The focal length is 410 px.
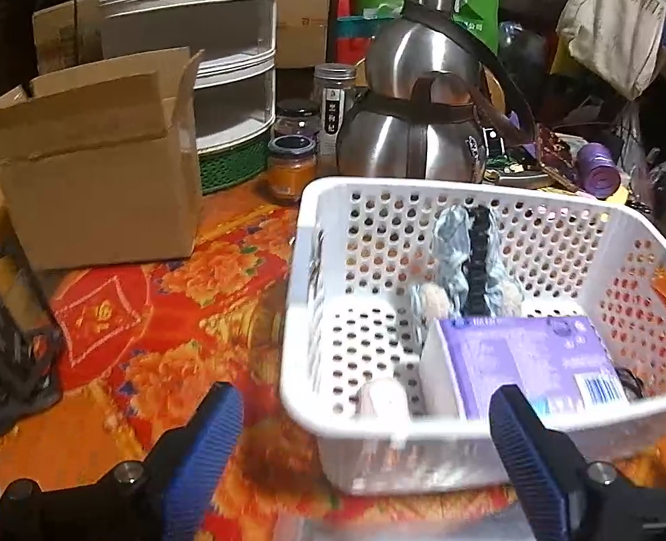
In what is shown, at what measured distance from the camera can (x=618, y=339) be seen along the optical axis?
0.314 m

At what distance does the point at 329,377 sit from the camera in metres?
0.302

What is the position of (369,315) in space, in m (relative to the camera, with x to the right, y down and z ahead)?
(0.031, 0.038, 0.353)

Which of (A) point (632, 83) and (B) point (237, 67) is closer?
(B) point (237, 67)

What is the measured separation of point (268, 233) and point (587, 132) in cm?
78.0

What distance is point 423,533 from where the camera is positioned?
19.4cm

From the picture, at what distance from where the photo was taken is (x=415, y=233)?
13.00 inches

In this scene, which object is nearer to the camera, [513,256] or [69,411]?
[69,411]

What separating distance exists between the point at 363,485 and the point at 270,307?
0.196 meters

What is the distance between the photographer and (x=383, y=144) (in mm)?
379

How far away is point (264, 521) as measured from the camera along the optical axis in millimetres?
225

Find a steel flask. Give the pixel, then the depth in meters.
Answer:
(417,118), 0.365 meters

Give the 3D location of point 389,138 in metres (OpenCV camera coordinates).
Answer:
(0.053, -0.126, 0.376)

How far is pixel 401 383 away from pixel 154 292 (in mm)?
250

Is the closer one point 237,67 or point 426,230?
point 426,230

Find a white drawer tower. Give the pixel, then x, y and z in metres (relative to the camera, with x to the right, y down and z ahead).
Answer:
(189, 11), at (-0.162, -0.283, 0.368)

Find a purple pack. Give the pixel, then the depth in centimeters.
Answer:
(517, 359), 22.5 centimeters

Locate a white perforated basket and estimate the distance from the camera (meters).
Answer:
(511, 197), 0.307 meters

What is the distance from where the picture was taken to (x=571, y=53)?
0.651m

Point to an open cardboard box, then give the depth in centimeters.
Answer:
[96,165], 32.1 centimeters

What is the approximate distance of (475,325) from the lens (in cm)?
25.1

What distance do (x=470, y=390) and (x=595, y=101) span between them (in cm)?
92.2
